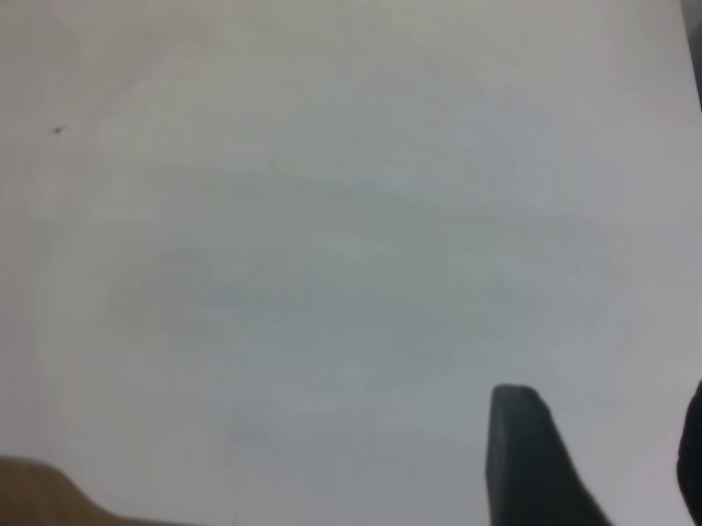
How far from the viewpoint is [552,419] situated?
1.403 ft

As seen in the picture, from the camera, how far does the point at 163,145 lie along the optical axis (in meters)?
0.513

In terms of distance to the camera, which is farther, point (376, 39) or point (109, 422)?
point (376, 39)

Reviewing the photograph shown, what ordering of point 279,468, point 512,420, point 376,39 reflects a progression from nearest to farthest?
point 512,420 < point 279,468 < point 376,39

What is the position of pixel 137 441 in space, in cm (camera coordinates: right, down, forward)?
(-12.6, 10.5, 40.9)

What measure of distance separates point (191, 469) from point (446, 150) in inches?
11.81

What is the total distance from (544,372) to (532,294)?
0.187 feet

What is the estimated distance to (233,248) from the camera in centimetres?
47.4

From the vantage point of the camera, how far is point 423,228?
0.490 m

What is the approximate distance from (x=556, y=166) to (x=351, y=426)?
0.262 meters

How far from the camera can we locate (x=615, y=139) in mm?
537

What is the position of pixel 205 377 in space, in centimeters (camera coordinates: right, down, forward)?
(-8.9, 7.0, 42.9)

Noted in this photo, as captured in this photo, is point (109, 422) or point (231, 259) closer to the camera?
point (109, 422)

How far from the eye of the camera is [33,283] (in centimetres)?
45.5

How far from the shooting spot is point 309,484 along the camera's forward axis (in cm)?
40.1

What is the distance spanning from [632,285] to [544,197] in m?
0.090

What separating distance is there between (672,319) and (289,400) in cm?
26.9

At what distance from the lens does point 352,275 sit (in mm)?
469

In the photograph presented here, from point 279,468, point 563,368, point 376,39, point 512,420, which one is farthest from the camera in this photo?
point 376,39

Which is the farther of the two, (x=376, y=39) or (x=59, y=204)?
(x=376, y=39)

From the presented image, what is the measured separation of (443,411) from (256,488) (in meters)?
0.125

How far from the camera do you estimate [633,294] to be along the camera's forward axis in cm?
47.2

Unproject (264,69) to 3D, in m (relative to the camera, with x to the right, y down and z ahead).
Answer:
(-0.066, -0.165, 0.554)
